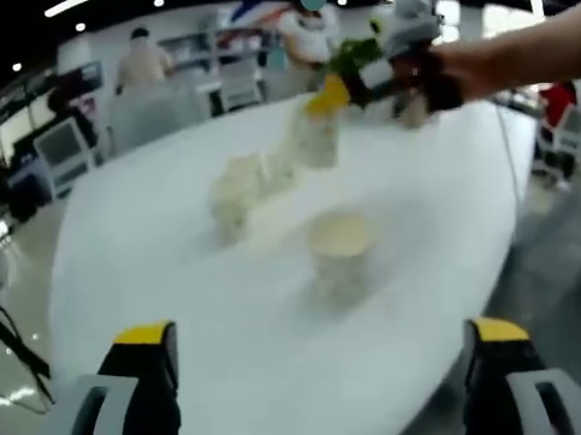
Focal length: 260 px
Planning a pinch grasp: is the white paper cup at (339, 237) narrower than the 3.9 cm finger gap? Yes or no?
No.

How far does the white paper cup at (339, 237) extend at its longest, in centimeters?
About 10.7 cm.

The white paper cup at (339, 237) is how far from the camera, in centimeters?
About 26.2 cm.

